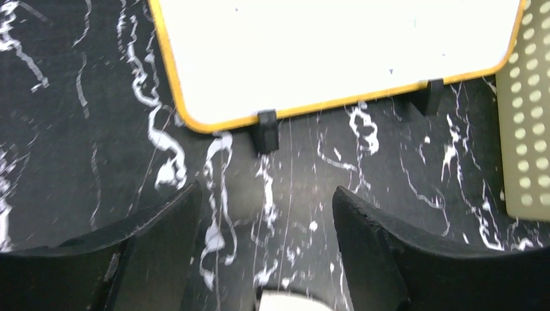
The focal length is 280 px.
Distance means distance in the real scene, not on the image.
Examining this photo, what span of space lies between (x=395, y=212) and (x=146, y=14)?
27.3cm

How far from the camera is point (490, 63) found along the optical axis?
25.8cm

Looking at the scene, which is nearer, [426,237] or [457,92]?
[426,237]

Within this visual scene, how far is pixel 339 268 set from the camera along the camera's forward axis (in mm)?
230

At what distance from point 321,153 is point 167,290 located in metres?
0.17

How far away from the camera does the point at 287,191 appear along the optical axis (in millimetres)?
233

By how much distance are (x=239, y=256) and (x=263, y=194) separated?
0.05 meters

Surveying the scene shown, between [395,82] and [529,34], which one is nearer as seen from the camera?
[395,82]

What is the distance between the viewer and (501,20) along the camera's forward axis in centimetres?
24.6

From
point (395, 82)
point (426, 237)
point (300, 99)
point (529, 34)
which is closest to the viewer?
point (426, 237)

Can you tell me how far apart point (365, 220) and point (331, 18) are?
0.15 meters

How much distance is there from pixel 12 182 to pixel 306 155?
22.0 cm

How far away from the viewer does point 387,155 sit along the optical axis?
0.26 meters

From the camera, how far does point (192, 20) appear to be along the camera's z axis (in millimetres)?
172

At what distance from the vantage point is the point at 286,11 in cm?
18.8

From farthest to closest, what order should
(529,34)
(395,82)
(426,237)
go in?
1. (529,34)
2. (395,82)
3. (426,237)

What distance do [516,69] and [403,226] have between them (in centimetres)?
27.2

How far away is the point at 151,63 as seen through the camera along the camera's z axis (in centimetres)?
23.2

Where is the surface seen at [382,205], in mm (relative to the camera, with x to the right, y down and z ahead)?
(93, 43, 246)

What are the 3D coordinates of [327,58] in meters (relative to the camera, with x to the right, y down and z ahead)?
(0.038, -0.071, 0.208)

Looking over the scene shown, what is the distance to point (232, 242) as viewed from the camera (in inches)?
8.59

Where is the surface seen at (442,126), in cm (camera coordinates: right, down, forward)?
(15.9, -2.7, 27.1)
